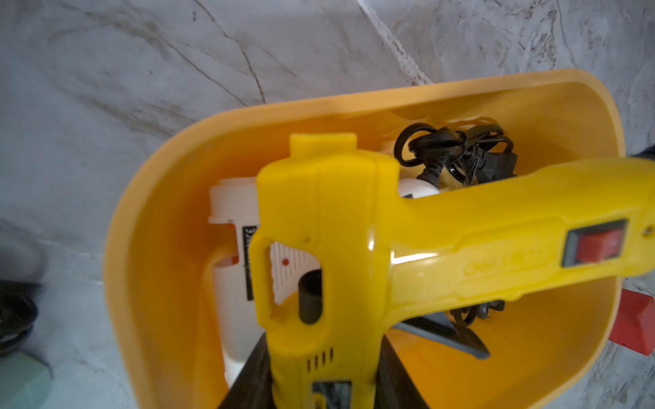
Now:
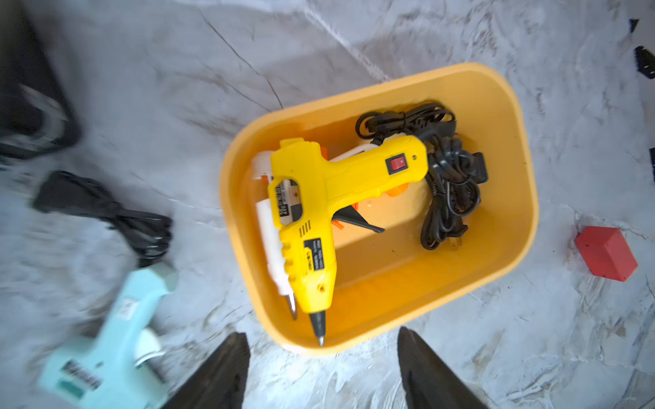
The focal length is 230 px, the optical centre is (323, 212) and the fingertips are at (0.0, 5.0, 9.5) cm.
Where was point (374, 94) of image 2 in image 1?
[427, 100]
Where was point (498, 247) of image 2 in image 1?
[554, 342]
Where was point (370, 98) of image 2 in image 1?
[422, 105]
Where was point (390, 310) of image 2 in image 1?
out of view
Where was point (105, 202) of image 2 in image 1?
out of view
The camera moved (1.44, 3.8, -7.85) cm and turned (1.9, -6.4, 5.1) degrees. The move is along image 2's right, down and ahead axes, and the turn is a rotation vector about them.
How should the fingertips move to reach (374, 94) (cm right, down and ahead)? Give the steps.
In image 1: (427, 100)
Lens distortion: small
With the camera's turn undone = (427, 100) rotated by (-1.9, 6.4, -5.1) degrees = (447, 93)
Parallax in x = 447 - 374 = 73 px
Pixels from centre = 447 - 323 = 124 px
Depth = (focal length * move right - pixels from centre * move ahead) / parallax = (230 * 1.44 - 124 * (-7.85)) / 73 = (331.2 - (-973.4)) / 73 = 1304.6 / 73 = 17.9 cm
Right of the camera ≈ 3.9 cm
Down from the camera ≈ -8.5 cm
Offset = (right, down, depth) - fingertips = (3.9, -8.5, 17.9) - (0.0, 5.0, 9.5) = (3.9, -13.5, 8.4) cm
Would closing now pinch that exact spot? no
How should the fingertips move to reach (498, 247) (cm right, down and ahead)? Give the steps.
In image 1: (554, 342)
Lens distortion: small
With the camera's turn undone = (554, 342) rotated by (-1.9, 6.4, -5.1) degrees = (632, 345)
Parallax in x = 632 - 498 = 134 px
Pixels from centre = 632 - 323 = 309 px
Depth = (focal length * move right - pixels from centre * move ahead) / parallax = (230 * 1.44 - 309 * (-7.85)) / 134 = (331.2 - (-2425.65)) / 134 = 2756.85 / 134 = 20.6 cm
Right of the camera ≈ 15.7 cm
Down from the camera ≈ 2.9 cm
Offset = (right, down, depth) - fingertips = (15.7, 2.9, 20.6) - (0.0, 5.0, 9.5) = (15.7, -2.1, 11.1) cm
Would closing now pinch that exact spot? no
